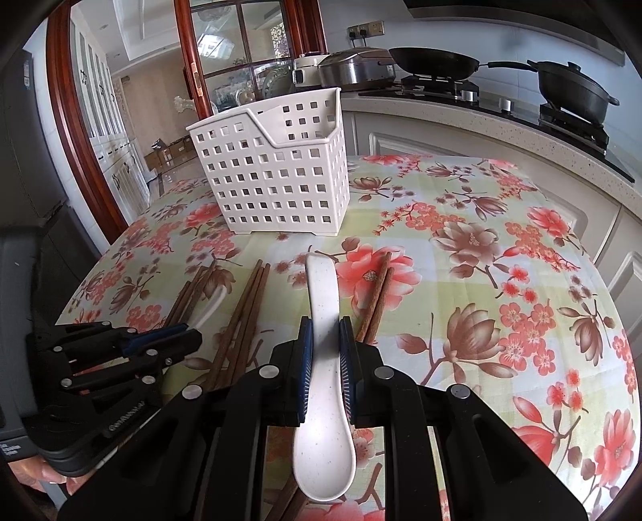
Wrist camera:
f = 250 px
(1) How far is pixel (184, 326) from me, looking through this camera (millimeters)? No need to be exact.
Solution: It's roughly 168mm from the lens.
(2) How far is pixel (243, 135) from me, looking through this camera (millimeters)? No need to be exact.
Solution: It's roughly 202mm from the lens.
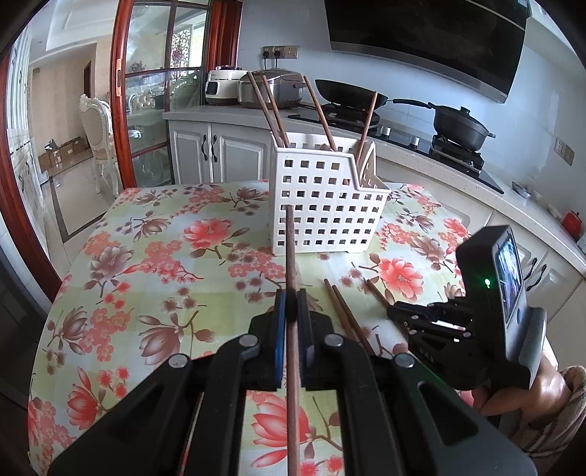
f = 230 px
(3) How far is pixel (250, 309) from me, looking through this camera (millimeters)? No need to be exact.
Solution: It's roughly 238mm from the lens.
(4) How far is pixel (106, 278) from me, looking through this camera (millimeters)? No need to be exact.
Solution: It's roughly 234mm from the lens.
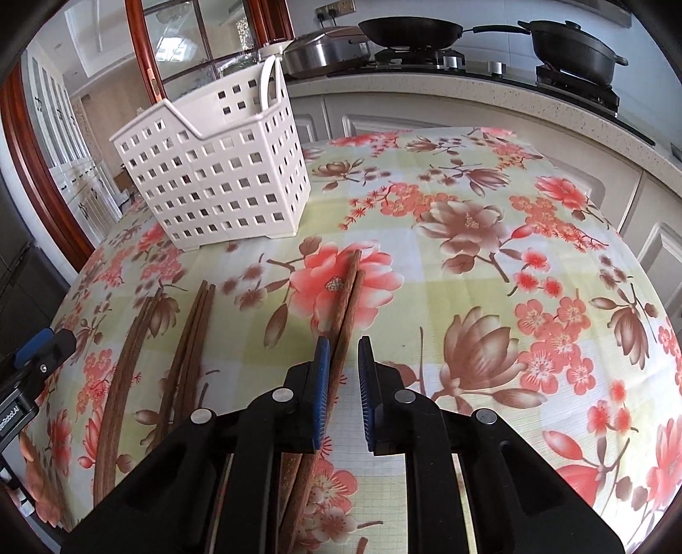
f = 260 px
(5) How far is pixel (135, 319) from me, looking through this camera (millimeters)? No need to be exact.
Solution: It's roughly 192mm from the lens.
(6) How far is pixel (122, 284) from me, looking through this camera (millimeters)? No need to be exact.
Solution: It's roughly 238mm from the lens.
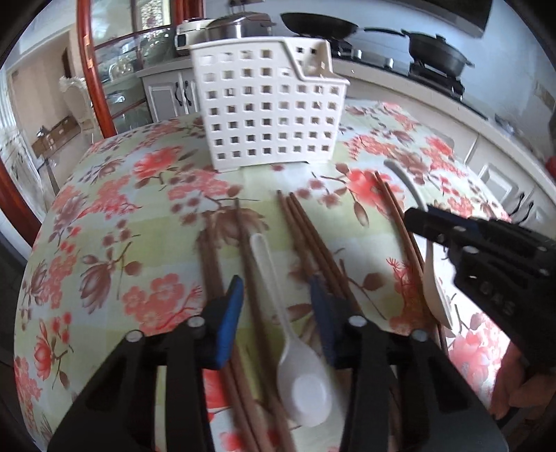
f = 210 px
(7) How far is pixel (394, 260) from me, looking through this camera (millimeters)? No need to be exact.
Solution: It's roughly 170mm from the lens.
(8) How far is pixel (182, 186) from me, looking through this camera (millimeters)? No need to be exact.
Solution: It's roughly 226mm from the lens.
